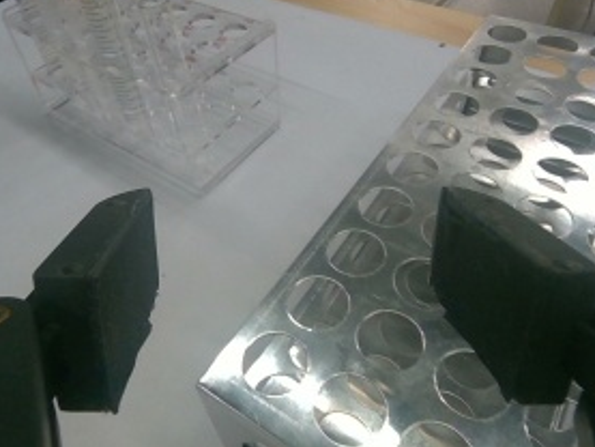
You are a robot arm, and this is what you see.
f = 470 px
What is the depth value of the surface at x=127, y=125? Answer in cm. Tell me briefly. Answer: From the lens, the surface at x=127, y=125 is about 28.1 cm away.
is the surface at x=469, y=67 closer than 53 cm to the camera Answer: yes
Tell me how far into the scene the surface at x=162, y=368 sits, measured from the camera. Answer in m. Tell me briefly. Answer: The estimated depth of the surface at x=162, y=368 from the camera is 0.206 m.
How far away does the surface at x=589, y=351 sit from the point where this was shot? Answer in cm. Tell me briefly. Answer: The estimated depth of the surface at x=589, y=351 from the camera is 7.2 cm.
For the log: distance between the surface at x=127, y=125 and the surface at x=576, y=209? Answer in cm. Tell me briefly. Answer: The surface at x=576, y=209 lies at a distance from the surface at x=127, y=125 of about 23.7 cm.
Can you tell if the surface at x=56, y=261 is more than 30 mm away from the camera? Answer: yes
